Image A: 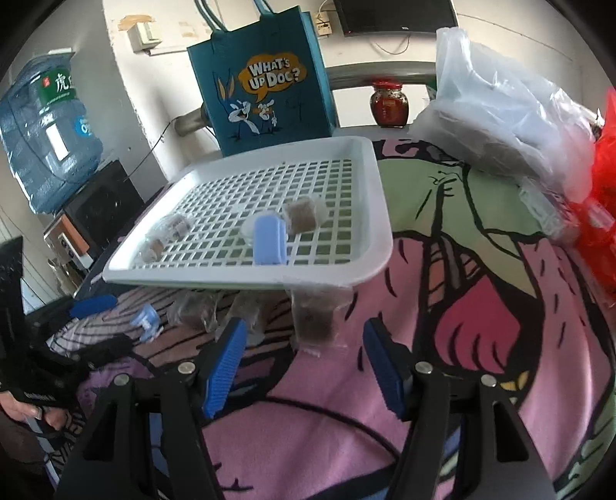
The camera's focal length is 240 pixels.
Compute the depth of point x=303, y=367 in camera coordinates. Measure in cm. 13.3
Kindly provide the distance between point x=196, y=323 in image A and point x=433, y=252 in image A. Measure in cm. 19.3
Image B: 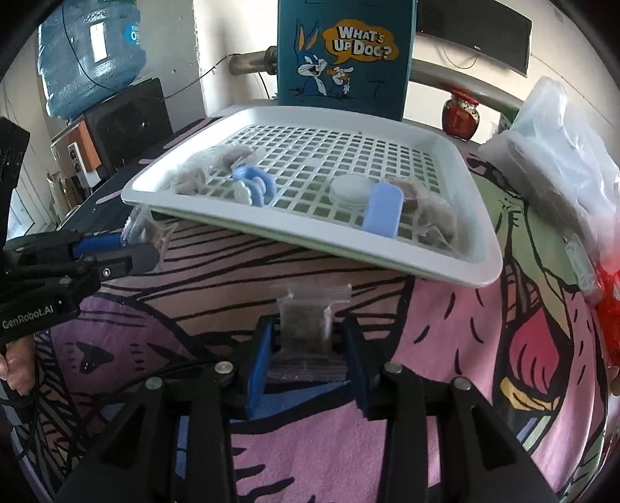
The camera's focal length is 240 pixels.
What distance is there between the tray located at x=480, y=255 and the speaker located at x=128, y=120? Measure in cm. 58.3
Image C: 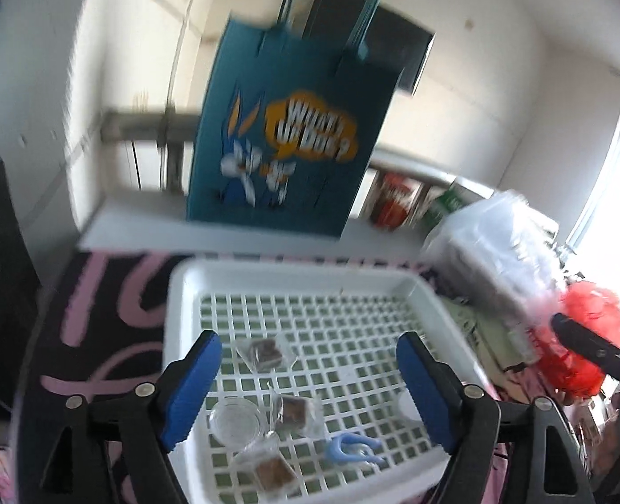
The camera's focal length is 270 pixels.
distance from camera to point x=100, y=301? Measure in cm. 21.6
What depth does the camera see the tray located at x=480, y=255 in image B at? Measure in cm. 12.4
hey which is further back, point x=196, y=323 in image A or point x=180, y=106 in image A point x=180, y=106 in image A
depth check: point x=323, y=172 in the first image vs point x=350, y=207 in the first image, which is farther point x=323, y=172 in the first image
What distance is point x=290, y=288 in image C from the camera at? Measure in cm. 30.0
